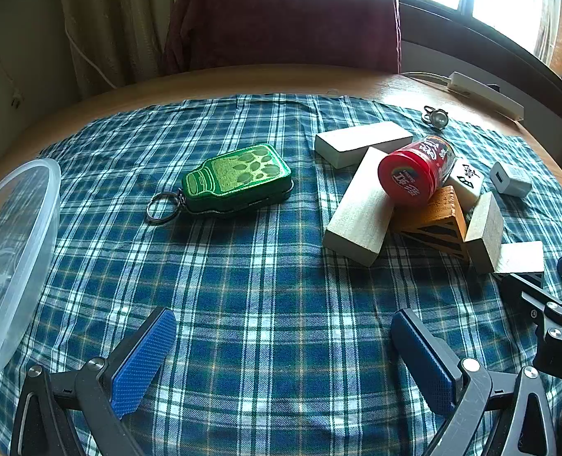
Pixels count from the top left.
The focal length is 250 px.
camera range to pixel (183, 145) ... 20.5 cm
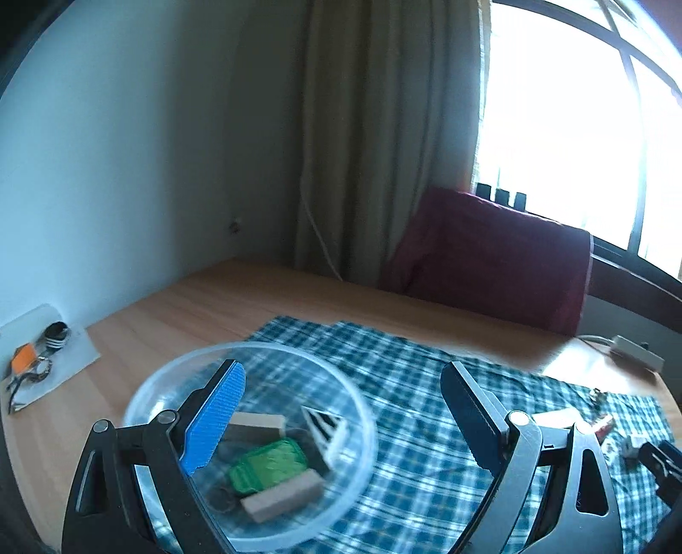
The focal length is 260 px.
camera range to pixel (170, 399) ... 21.6 cm
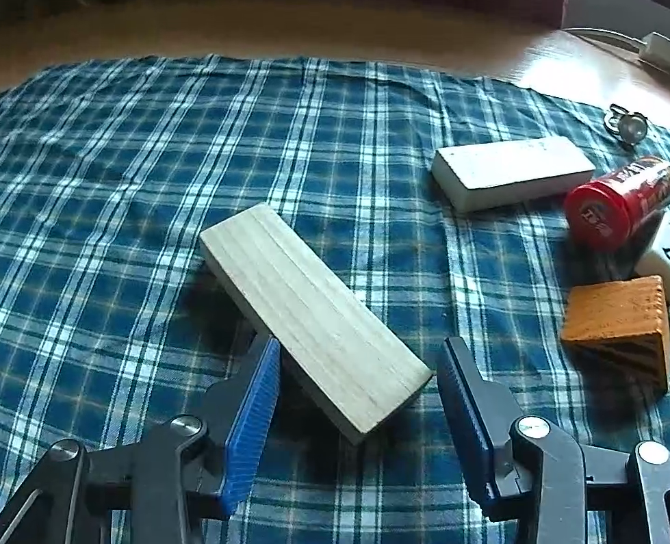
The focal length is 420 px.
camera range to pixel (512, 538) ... 10.3 cm
